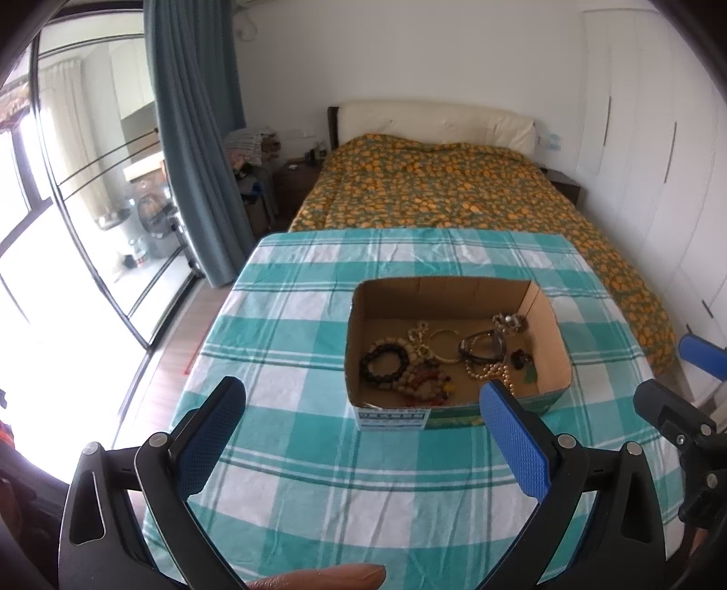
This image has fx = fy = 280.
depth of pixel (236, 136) That's 186.0 centimeters.
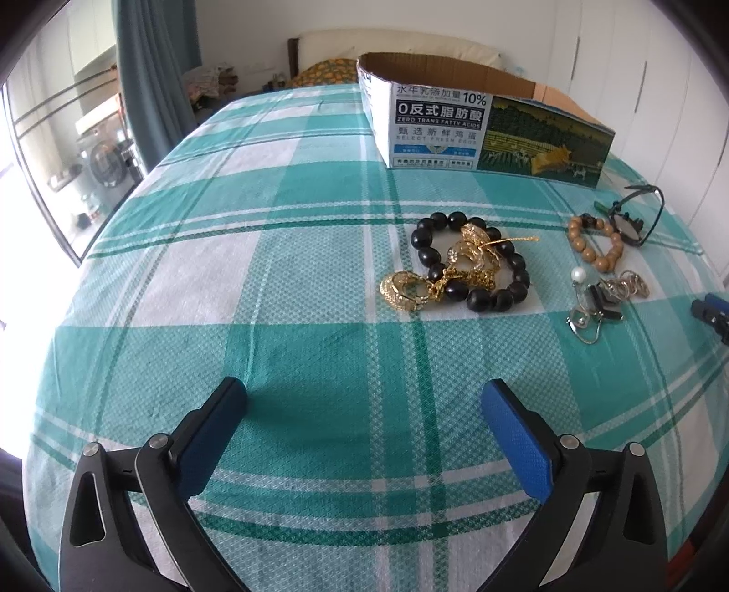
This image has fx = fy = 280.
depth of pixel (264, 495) That's 8.4 centimeters.
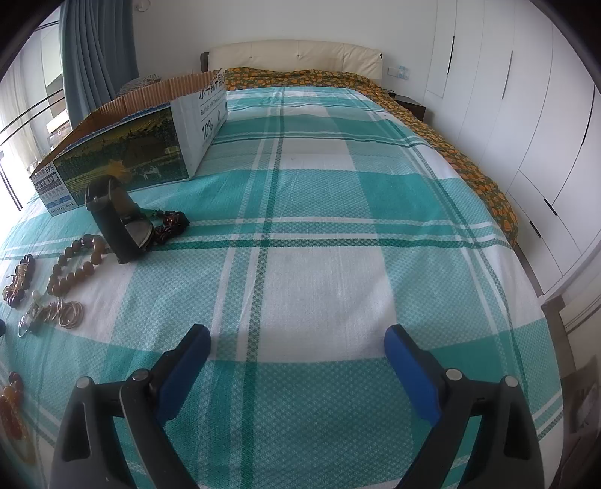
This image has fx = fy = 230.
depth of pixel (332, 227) That's 16.1 centimeters.
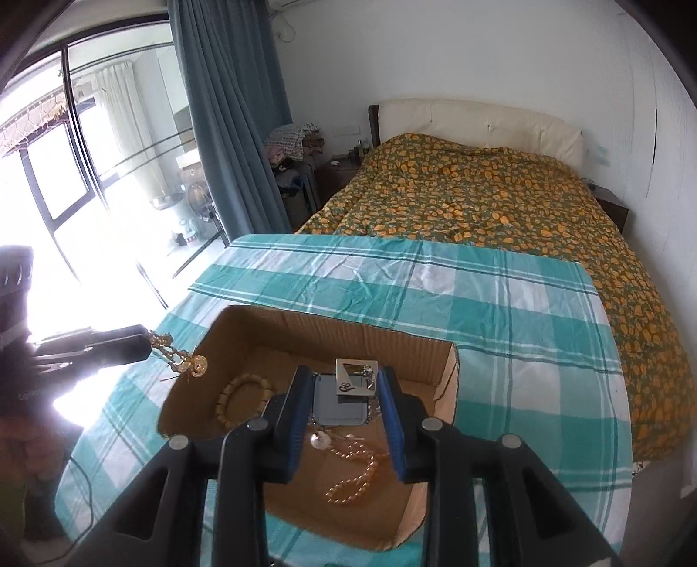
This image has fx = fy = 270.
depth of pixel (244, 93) That's 135.9 centimeters.
